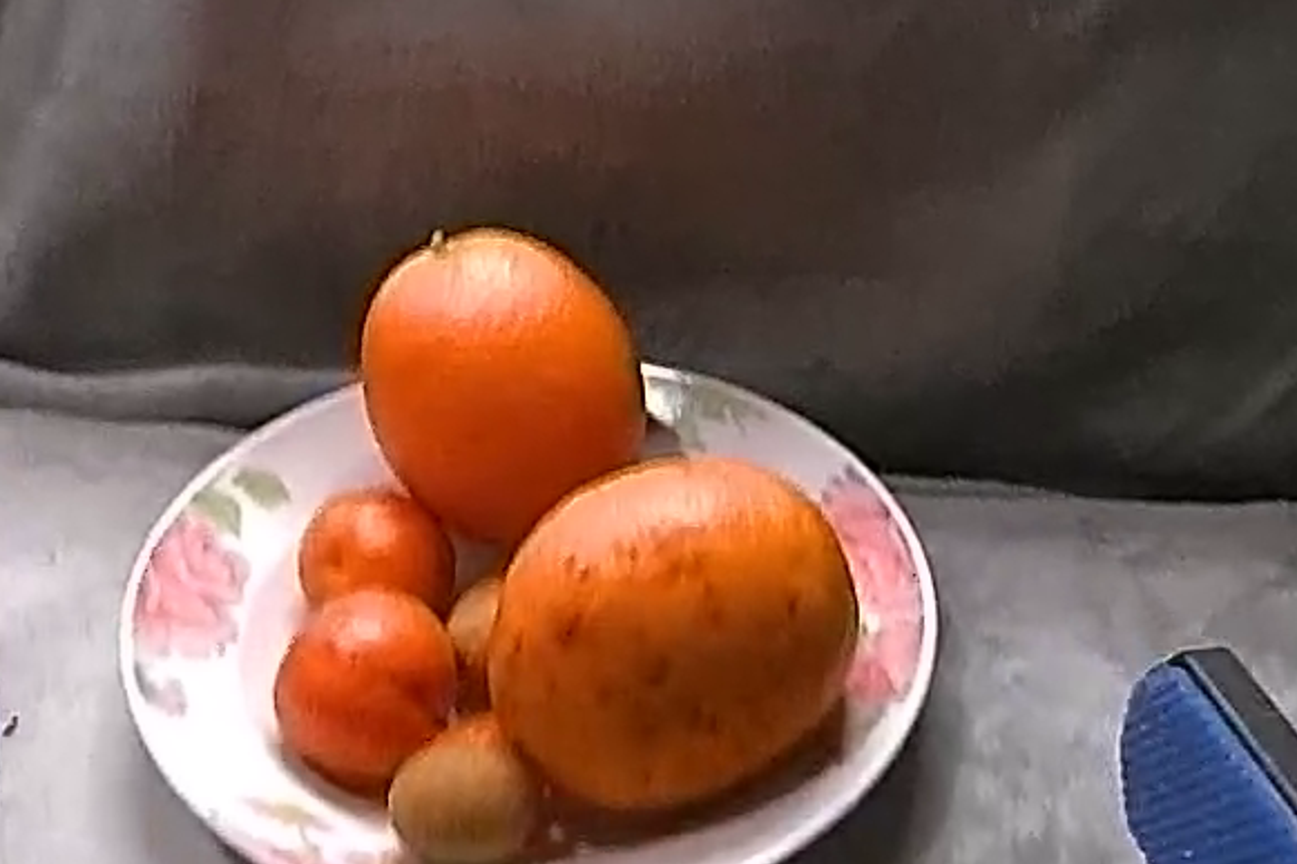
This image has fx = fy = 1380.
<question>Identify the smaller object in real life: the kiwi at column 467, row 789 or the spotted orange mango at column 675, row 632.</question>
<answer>kiwi</answer>
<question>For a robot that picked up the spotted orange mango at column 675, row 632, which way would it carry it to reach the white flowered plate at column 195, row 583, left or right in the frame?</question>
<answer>left</answer>
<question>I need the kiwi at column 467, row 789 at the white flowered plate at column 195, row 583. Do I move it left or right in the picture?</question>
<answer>left</answer>
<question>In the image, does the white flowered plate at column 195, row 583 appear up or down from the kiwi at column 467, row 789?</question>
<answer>up</answer>
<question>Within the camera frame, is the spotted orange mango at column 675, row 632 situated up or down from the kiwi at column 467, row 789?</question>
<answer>up</answer>
